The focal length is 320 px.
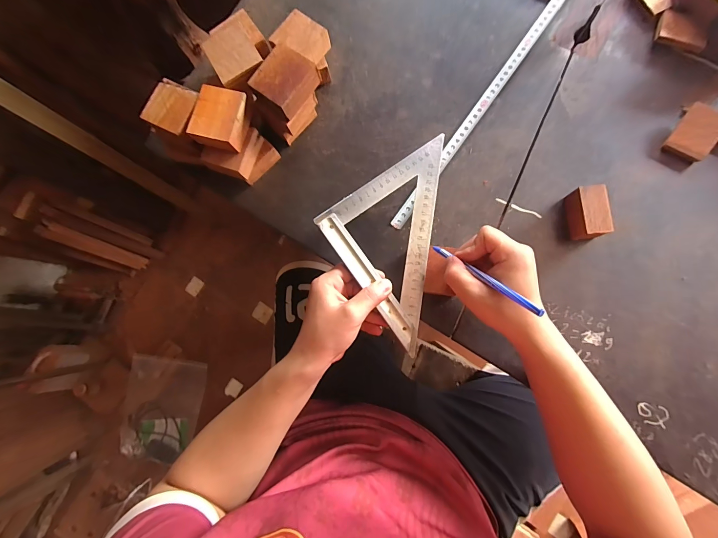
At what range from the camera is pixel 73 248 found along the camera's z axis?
3.868 ft

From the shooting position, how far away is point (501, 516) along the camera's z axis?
18.06 inches

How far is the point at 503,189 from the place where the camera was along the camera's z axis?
409 millimetres

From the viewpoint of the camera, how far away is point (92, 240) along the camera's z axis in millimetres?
1213

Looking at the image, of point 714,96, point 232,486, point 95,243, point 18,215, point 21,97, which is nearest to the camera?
point 232,486

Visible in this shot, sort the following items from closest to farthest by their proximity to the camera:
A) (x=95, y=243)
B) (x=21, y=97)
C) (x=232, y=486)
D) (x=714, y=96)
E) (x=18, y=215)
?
(x=232, y=486) < (x=714, y=96) < (x=21, y=97) < (x=18, y=215) < (x=95, y=243)

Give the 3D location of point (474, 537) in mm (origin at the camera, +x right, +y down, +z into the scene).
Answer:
(128, 299, 358)

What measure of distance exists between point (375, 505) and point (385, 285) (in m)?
0.23

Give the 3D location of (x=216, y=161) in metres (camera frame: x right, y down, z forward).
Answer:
(-0.174, -0.131, 0.393)

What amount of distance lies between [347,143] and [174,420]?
1369 millimetres

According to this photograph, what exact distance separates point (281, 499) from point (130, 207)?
4.348 feet

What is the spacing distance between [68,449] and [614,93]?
193.2 centimetres

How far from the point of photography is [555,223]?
0.40 metres

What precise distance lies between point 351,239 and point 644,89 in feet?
1.37

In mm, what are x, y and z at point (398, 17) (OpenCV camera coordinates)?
(56, -355, 455)

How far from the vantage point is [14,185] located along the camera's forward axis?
3.280 ft

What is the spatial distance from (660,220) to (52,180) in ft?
5.09

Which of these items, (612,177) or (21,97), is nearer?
(612,177)

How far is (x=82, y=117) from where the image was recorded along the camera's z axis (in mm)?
1078

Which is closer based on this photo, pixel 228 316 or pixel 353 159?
pixel 353 159

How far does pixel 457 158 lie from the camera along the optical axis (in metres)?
0.42

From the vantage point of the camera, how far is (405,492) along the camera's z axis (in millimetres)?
366

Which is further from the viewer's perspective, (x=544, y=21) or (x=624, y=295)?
(x=544, y=21)
